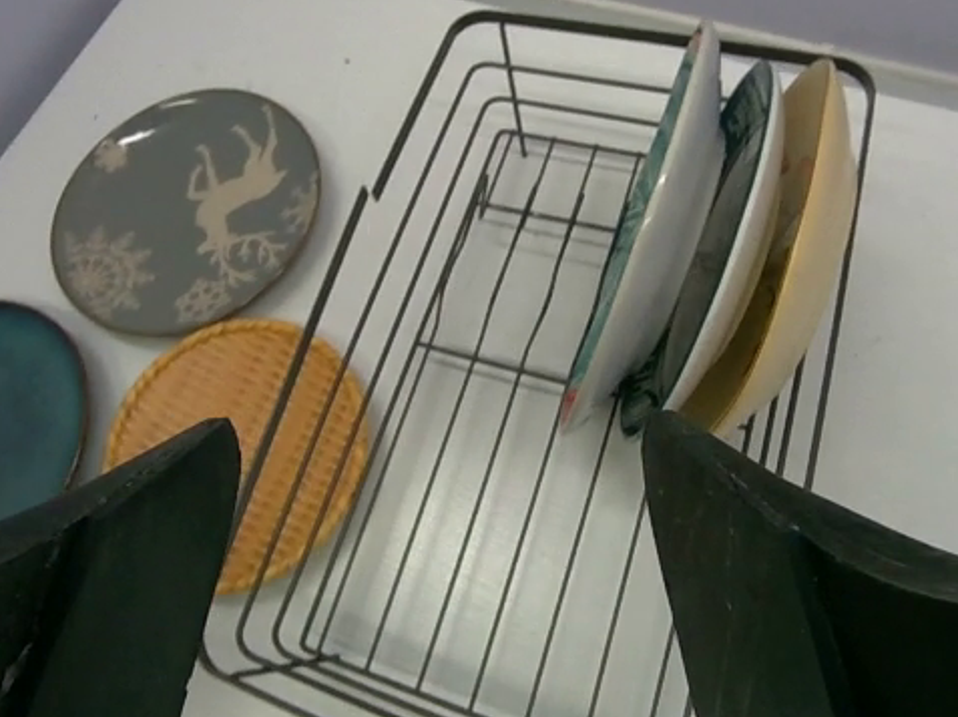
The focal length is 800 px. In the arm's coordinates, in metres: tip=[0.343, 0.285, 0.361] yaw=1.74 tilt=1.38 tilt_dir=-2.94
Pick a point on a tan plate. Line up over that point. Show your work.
Tan plate: pixel (770, 342)
Where the gripper would land: (565, 644)
Error right in the image ≈ 0.097 m
Error up in the image ≈ 0.085 m
Image right, in the arm's axes = (cos(yaw), sin(yaw)) = (cos(1.74), sin(1.74)) = (-0.168, 0.986)
Image up, in the arm's axes = (-sin(yaw), cos(yaw)) = (-0.986, -0.168)
Move = error right · image right + error up · image up = 0.097 · (-0.168, 0.986) + 0.085 · (-0.986, -0.168) = (-0.100, 0.081) m
New position = tip + move = (0.343, 0.285) + (-0.100, 0.081) = (0.243, 0.366) m
Distance to move = √((-0.100)² + 0.081²) = 0.129 m
Lined up before the move (within 0.02 m)? 0.129 ≥ 0.02, so no
